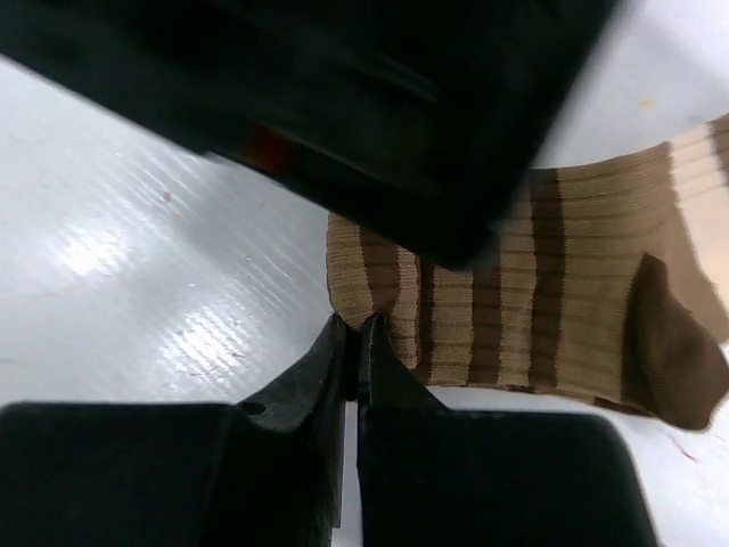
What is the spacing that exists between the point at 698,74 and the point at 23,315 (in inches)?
10.54

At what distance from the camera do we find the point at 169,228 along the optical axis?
0.518ft

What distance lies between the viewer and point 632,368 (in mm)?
151

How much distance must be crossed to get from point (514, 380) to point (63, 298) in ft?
0.52

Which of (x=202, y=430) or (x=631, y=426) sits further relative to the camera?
(x=631, y=426)

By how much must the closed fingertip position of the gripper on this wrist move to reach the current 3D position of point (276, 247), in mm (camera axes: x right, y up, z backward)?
(-30, 27, -11)

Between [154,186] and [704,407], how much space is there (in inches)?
7.72

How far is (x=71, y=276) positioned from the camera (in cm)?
15.5

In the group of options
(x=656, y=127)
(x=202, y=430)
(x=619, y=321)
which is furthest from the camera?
(x=656, y=127)

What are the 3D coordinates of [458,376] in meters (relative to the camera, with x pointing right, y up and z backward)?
(0.029, -0.036, -0.155)

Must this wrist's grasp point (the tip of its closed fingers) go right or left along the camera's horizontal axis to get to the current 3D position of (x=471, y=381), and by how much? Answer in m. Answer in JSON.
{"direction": "right", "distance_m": 0.039}

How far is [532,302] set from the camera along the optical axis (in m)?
0.16

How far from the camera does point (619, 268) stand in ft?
0.50

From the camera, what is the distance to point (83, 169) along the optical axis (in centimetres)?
15.7

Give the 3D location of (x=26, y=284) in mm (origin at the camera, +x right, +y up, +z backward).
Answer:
(-120, -5, -153)

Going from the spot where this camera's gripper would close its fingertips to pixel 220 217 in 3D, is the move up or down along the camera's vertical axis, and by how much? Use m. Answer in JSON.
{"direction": "up", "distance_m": 0.038}

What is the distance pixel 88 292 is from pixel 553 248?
16.4 cm

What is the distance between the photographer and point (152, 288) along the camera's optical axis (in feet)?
0.51

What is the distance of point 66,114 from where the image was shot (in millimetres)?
158

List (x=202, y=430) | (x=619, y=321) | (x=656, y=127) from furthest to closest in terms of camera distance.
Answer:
(x=656, y=127), (x=619, y=321), (x=202, y=430)

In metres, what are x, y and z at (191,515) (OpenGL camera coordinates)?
(-0.012, -0.016, -0.030)

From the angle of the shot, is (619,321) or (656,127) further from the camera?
(656,127)

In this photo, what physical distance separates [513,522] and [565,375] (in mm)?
140

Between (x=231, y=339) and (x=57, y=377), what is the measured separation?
6.0cm

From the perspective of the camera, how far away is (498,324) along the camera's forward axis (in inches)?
6.16

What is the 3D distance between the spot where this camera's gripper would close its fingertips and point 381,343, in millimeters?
34

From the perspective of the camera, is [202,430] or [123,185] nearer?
[202,430]
